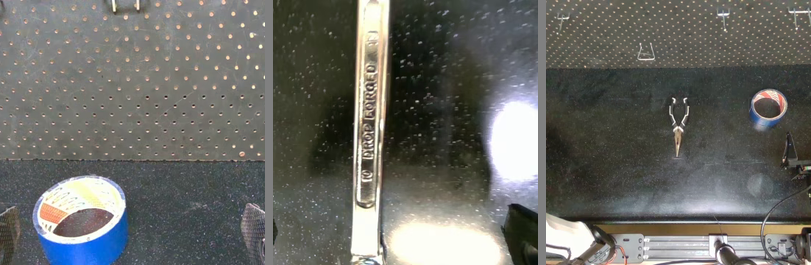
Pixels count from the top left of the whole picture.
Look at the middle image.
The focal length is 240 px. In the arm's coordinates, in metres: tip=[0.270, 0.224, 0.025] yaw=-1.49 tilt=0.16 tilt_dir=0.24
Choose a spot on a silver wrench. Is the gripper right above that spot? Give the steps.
Silver wrench: at (367, 126)
Going straight down, the gripper lands at: (388, 191)
Gap right in the image ≈ -0.008 m
Gap up in the image ≈ 0.034 m
Image right, in the arm's axes = (cos(yaw), sin(yaw)) = (cos(-1.49), sin(-1.49)) = (0.081, -0.997)
Image up, in the arm's axes = (-sin(yaw), cos(yaw)) = (0.997, 0.081)
Move = gap right × image right + gap up × image up = -0.008 × (0.081, -0.997) + 0.034 × (0.997, 0.081) = (0.033, 0.011) m
Goal = tip + move = (0.270, 0.224) + (0.033, 0.011) = (0.303, 0.235) m
Distance to move = √(0.033² + 0.011²) = 0.035 m
Lined up (within 0.02 m)? 0.035 ≥ 0.02, so no
